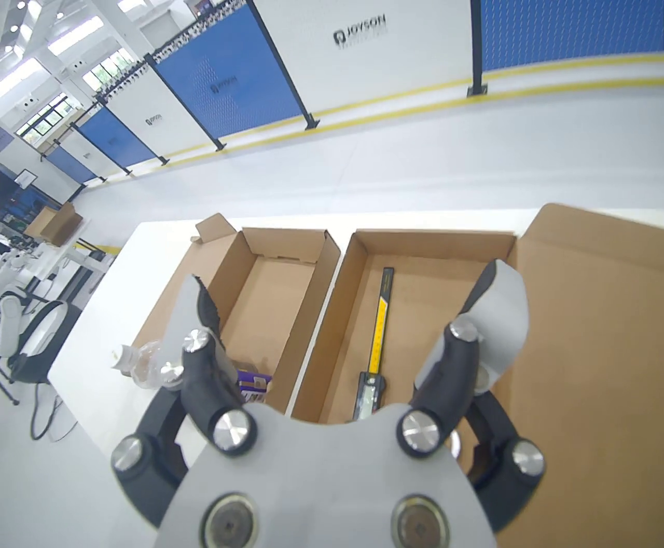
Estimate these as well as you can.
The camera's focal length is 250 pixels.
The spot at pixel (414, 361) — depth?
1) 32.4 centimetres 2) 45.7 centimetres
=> 1
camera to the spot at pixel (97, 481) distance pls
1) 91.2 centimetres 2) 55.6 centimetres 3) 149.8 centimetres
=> 3
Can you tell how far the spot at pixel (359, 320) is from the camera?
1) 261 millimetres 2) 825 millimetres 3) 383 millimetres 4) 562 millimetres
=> 3
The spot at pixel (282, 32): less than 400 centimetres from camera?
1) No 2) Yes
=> 2
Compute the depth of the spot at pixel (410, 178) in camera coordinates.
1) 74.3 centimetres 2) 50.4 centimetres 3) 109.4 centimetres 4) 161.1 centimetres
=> 4
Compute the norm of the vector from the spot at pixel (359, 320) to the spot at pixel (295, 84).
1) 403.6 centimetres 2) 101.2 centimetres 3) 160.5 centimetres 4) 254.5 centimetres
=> 4
